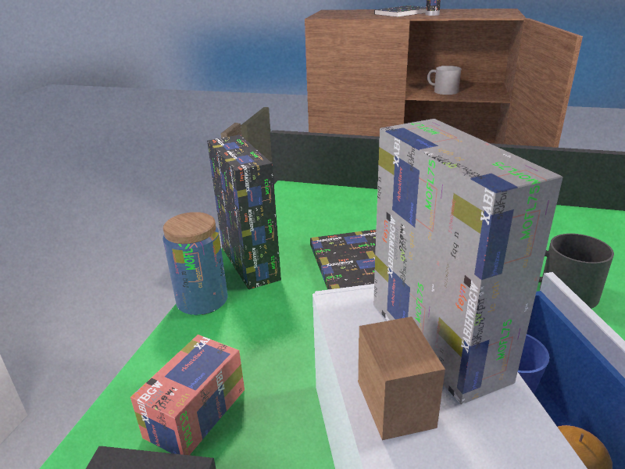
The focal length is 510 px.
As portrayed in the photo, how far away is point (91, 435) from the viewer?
626 millimetres

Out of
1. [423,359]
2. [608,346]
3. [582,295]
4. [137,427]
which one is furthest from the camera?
[582,295]

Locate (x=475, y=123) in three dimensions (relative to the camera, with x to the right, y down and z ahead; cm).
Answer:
(68.6, -46.9, 213.4)

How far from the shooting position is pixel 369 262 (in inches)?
35.94

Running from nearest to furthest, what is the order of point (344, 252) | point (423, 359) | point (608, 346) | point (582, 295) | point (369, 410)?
point (423, 359), point (369, 410), point (608, 346), point (582, 295), point (344, 252)

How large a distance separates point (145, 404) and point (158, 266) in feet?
6.437

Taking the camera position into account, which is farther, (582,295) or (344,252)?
(344,252)

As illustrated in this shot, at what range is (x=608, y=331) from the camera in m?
0.543

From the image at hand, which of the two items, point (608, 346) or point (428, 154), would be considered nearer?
point (428, 154)

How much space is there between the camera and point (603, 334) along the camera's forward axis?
21.42 inches

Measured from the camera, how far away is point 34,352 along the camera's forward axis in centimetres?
195.7

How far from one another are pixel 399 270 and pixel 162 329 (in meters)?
0.450

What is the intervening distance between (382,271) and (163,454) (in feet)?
1.009

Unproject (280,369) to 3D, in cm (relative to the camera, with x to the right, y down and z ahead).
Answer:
(-4.6, 19.0, 71.3)

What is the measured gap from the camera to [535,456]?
406 mm

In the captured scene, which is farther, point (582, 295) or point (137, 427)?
point (582, 295)

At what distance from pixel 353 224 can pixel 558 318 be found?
523mm

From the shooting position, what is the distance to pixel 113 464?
53.9 centimetres

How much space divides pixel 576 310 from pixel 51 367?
6.104 ft

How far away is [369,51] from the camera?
71.33 inches

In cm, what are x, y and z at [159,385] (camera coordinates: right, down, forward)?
(-18.0, 17.8, 59.7)

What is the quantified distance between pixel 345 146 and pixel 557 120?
697 mm

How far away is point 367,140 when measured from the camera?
116.8cm
